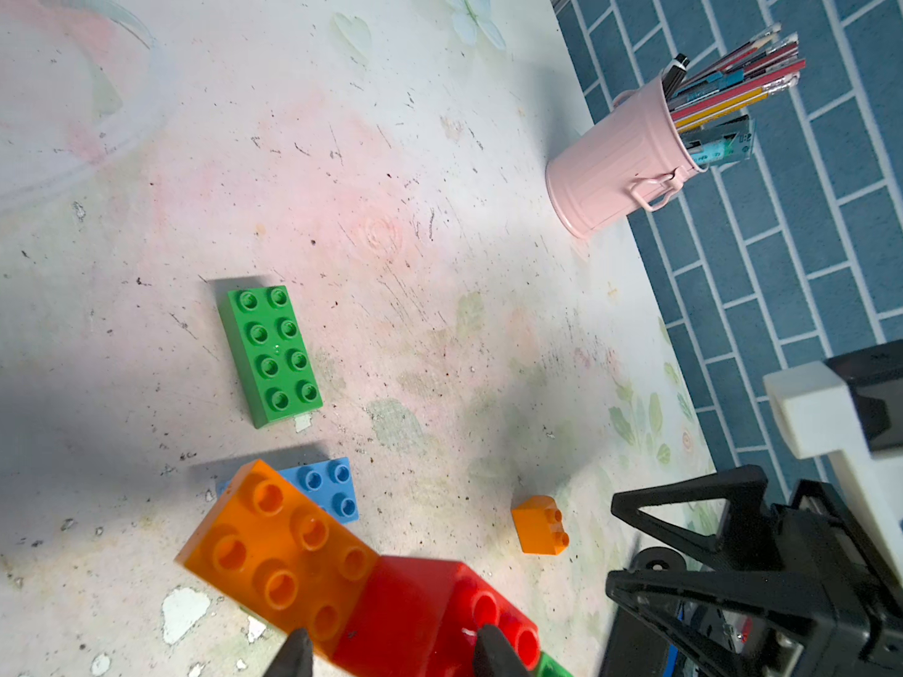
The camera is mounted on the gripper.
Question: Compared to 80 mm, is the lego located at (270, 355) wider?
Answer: nope

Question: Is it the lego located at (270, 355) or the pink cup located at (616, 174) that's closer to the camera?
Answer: the lego

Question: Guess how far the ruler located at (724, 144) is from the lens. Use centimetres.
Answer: 37.9 cm

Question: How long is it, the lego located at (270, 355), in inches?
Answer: 2.5 in

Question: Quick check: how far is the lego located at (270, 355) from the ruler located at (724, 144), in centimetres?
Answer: 45.0 cm

